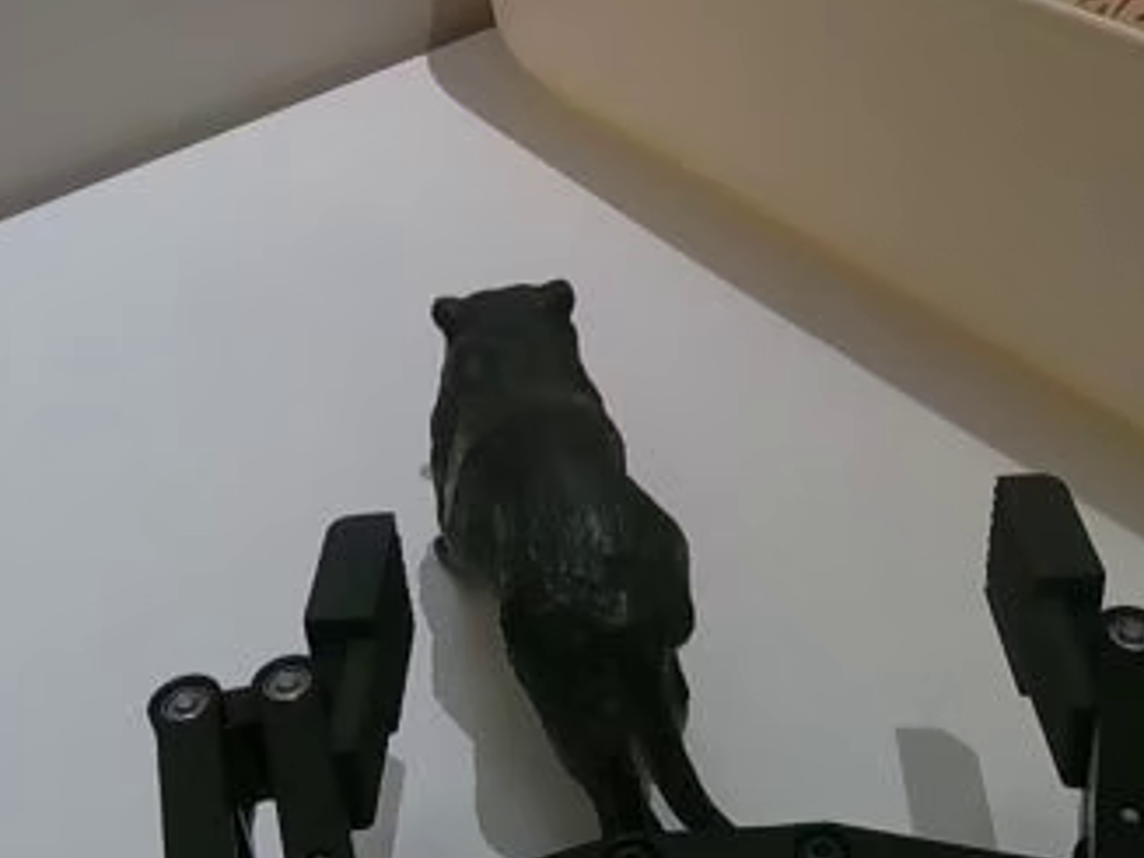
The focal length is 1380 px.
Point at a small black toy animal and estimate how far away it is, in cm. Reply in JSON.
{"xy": [544, 516], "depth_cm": 16.8}
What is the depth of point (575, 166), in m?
0.316
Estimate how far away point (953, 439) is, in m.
0.246
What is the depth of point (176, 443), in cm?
24.1
